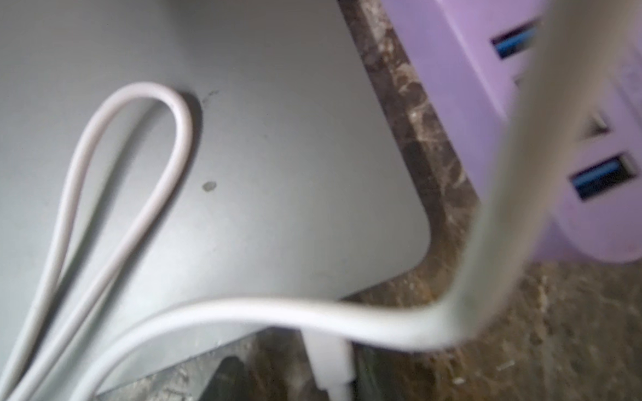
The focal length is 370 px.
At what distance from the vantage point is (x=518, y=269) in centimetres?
10.1

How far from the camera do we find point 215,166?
9.8cm

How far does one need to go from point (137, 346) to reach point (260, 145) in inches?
2.26

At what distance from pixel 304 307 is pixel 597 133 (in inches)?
2.79

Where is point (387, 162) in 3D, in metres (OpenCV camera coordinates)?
(0.017, -0.010, 0.096)

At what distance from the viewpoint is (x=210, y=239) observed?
3.79 inches

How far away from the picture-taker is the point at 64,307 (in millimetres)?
97

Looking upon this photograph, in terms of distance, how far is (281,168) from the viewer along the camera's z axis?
97mm

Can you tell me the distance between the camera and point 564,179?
0.251ft

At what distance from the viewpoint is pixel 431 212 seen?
0.351 ft

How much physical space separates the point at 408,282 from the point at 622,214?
4.9 cm

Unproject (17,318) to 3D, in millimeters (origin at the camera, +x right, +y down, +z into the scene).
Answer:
(-82, 29, 98)

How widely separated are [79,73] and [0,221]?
45 millimetres

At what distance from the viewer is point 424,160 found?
10.8 centimetres

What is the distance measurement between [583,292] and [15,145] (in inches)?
6.42

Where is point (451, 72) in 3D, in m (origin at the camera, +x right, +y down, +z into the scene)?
(0.031, -0.029, 0.089)

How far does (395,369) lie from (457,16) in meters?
0.084

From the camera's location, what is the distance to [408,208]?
95mm
